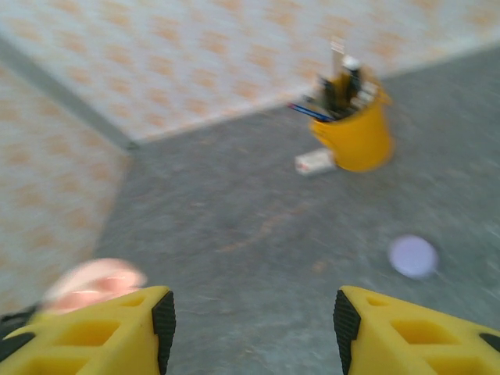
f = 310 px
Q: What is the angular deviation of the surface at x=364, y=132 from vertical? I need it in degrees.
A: 1
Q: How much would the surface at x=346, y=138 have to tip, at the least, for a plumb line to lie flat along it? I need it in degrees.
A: 2
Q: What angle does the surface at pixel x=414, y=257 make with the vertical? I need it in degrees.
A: 88
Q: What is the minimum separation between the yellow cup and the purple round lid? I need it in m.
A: 0.123
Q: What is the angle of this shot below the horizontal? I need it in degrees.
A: 46
